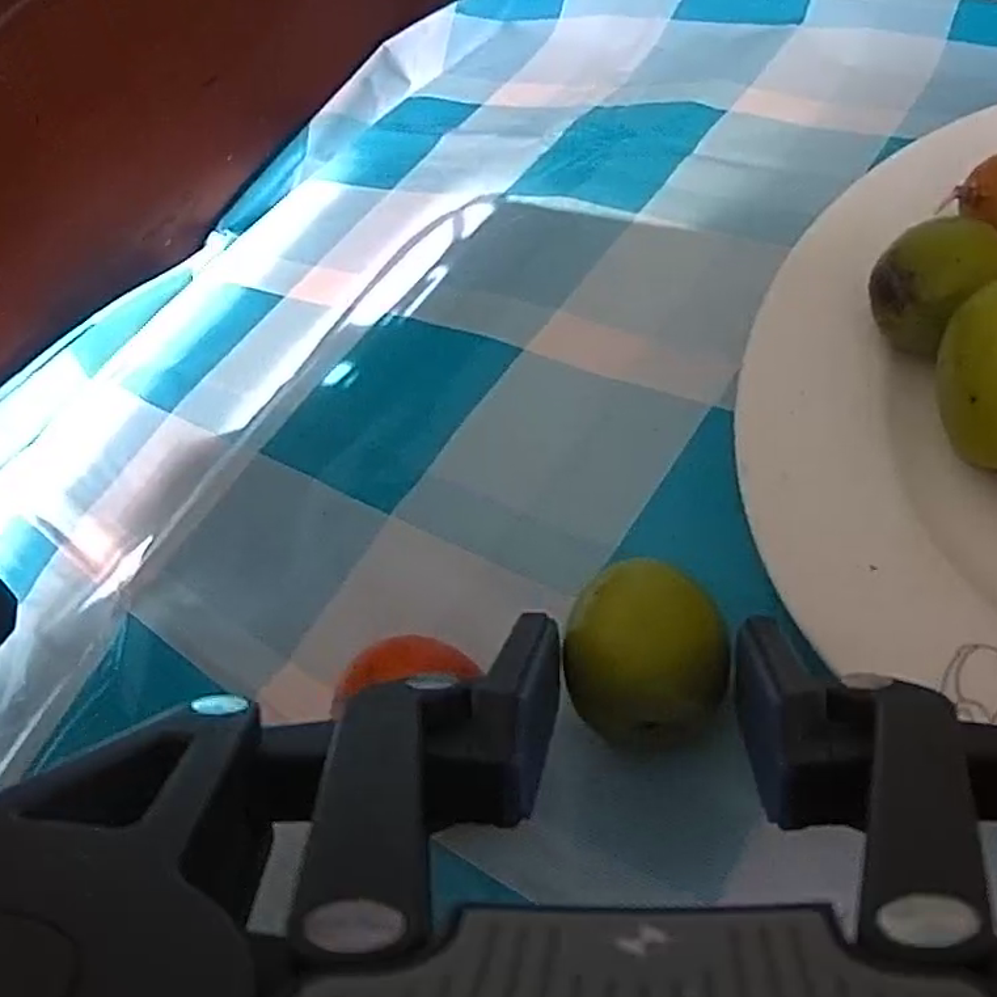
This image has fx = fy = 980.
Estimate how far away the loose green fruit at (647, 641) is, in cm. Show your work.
True size ≈ 2.8 cm
Edge pixels: (647, 558), (647, 746)
Apparent size = 746 - 558 = 188 px
Distance from the camera = focal length × true size / apparent size = 980 × 2.8 / 188 = 14.6 cm
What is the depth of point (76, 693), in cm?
21.8
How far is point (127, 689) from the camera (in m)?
0.214
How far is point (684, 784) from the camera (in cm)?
16.3
